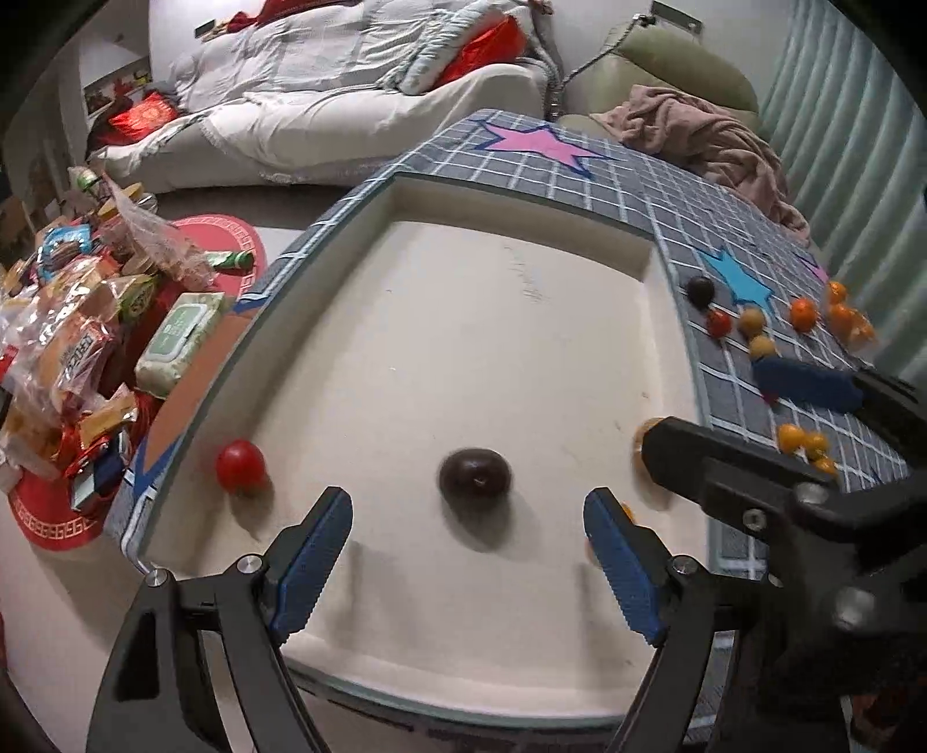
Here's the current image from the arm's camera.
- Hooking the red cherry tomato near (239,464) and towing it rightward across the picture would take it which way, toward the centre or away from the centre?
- Toward the centre
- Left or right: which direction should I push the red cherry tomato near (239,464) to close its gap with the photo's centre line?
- Right
